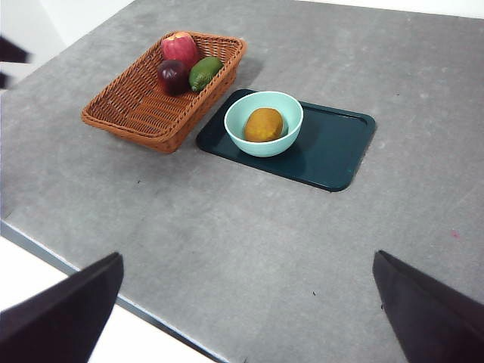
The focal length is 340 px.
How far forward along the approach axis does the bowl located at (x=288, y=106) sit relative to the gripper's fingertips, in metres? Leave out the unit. 0.442
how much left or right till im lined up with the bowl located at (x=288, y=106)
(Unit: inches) right: 2.5
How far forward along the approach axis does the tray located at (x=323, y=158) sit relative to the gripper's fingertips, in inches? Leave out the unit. 15.6
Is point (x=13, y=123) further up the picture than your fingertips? yes
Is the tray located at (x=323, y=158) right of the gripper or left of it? right
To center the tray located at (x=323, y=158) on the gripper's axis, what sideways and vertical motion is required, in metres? right: 0.115, down: 0.086
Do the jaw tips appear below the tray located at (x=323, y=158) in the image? yes
